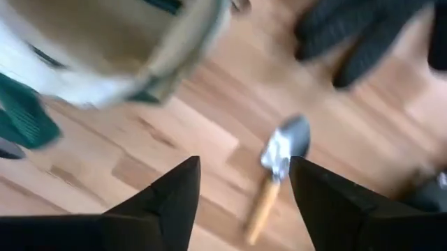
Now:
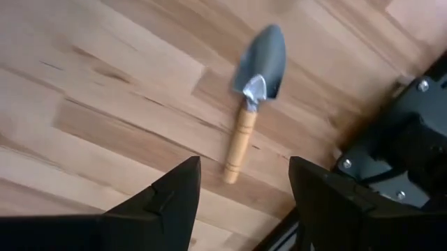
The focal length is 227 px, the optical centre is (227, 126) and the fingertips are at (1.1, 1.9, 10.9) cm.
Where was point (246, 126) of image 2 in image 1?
[270, 194]
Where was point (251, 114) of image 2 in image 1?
[274, 185]
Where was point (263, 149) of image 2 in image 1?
[284, 216]
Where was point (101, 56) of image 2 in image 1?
[158, 127]
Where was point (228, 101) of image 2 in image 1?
[256, 171]
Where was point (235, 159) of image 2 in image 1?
[257, 220]
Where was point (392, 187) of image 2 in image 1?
out of view
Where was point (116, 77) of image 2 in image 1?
[166, 142]
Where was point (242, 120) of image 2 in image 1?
[266, 188]
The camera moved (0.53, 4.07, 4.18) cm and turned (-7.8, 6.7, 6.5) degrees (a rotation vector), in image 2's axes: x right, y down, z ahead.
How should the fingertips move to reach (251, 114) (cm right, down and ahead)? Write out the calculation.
In image 1: (274, 185)
Lens distortion: small
With the camera's turn undone = (274, 185) rotated by (7.8, -6.7, -6.5) degrees = (250, 148)
Parallax in y = 148 - 114 = 34 px
Pixels from centre = 148 - 126 = 22 px
Depth = (focal length × move down - pixels from centre × move ahead) / parallax = (227 × 4.07 - 22 × 4.18) / 34 = (923.89 - 91.96) / 34 = 831.93 / 34 = 24.5 cm
Right of the camera = (x - centre x) × depth / focal length = (251 - 227) × 24.5 / 227 = 2.6 cm
Down from the camera = (y - centre y) × depth / focal length = (114 - 126) × 24.5 / 227 = -1.3 cm
From the fingertips = (right, down, depth) - fingertips = (2.6, -1.3, 24.5) - (1.1, 1.9, 10.9) = (1.5, -3.2, 13.6) cm
Would the fingertips close on that exact spot? no
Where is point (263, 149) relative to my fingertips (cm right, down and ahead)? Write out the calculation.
In image 1: (284, 216)
Lens distortion: small
With the camera's turn undone = (284, 216) rotated by (7.8, -6.7, -6.5) degrees = (262, 175)
Parallax in y = 175 - 149 = 26 px
Pixels from centre = 175 - 126 = 49 px
Depth = (focal length × move down - pixels from centre × move ahead) / parallax = (227 × 4.07 - 49 × 4.18) / 26 = (923.89 - 204.82) / 26 = 719.07 / 26 = 27.7 cm
Right of the camera = (x - centre x) × depth / focal length = (263 - 227) × 27.7 / 227 = 4.4 cm
Down from the camera = (y - centre y) × depth / focal length = (149 - 126) × 27.7 / 227 = 2.8 cm
From the fingertips = (right, down, depth) - fingertips = (4.4, 2.8, 27.7) - (1.1, 1.9, 10.9) = (3.3, 0.9, 16.8) cm
Would the fingertips close on that exact spot? no
